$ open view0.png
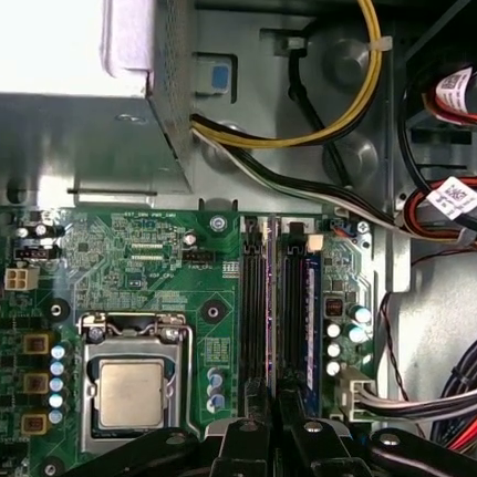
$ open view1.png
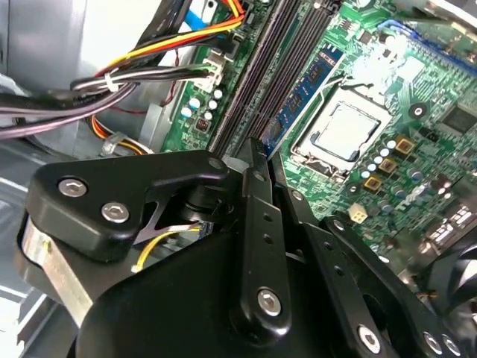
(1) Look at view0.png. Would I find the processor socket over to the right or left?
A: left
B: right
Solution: A: left
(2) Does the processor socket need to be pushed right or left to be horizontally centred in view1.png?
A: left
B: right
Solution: A: left
